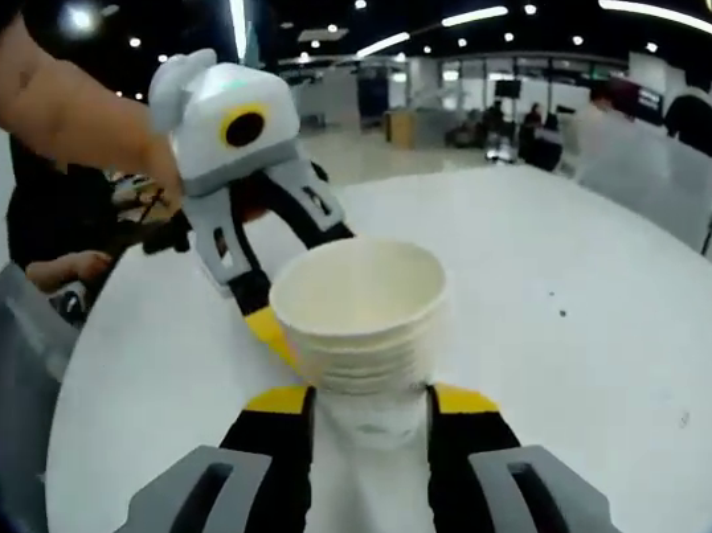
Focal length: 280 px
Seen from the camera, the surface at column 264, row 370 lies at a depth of 219 millimeters.
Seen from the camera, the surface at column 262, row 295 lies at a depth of 143 millimeters.
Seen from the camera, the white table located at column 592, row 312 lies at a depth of 231 millimeters.
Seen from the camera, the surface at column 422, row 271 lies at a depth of 113 millimeters.
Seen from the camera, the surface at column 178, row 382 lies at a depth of 204 millimeters.
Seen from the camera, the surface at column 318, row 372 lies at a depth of 91 millimeters.
